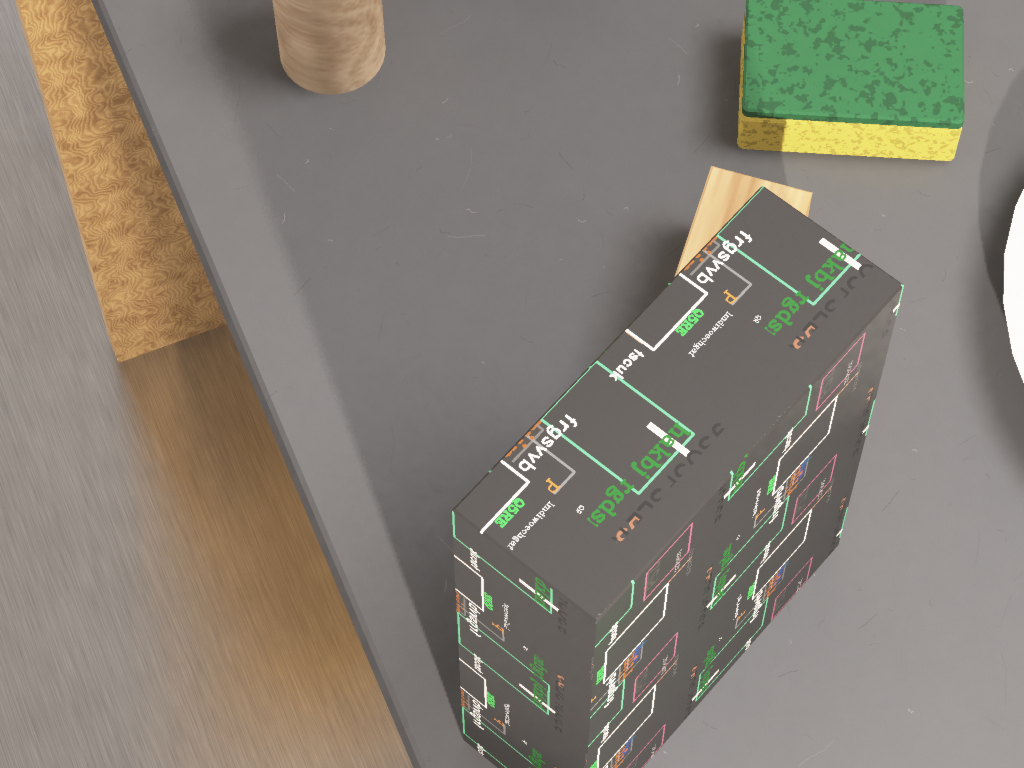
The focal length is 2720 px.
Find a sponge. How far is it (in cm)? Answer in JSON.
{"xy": [852, 78], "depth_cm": 113.0}
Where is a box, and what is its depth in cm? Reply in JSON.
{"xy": [670, 497], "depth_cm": 84.8}
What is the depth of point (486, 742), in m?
1.01
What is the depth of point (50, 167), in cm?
204.5
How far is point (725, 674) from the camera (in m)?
1.04
